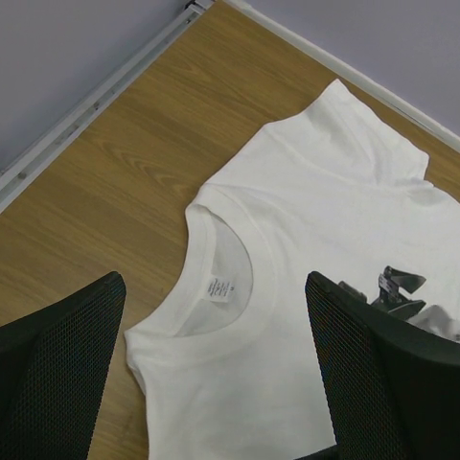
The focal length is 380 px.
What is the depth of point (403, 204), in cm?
48.7
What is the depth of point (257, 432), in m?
0.33
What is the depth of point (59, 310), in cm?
10.4
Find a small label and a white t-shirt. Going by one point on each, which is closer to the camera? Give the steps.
Small label: pixel (220, 289), depth ≈ 36.9 cm
White t-shirt: pixel (327, 194), depth ≈ 45.7 cm
Depths: 36.9 < 45.7
Closer to the camera: small label
